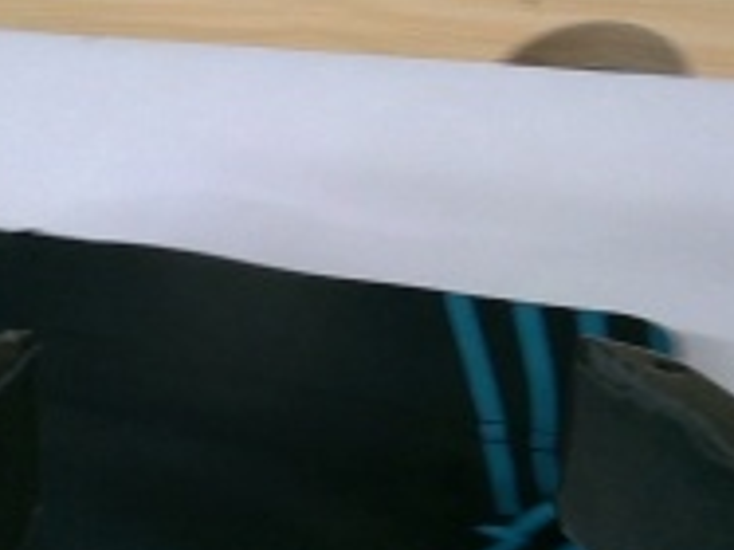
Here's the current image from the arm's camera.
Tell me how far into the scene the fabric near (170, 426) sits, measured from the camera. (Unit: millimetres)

173 mm from the camera.

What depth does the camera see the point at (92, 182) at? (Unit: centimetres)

23.5 cm, roughly.

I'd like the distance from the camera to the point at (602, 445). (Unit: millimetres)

I'd estimate 97 mm.

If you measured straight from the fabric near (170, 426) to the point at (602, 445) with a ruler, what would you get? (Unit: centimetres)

About 10.1 cm apart.

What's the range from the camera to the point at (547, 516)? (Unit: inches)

That's 5.9 in.

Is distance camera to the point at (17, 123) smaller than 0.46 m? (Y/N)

Y

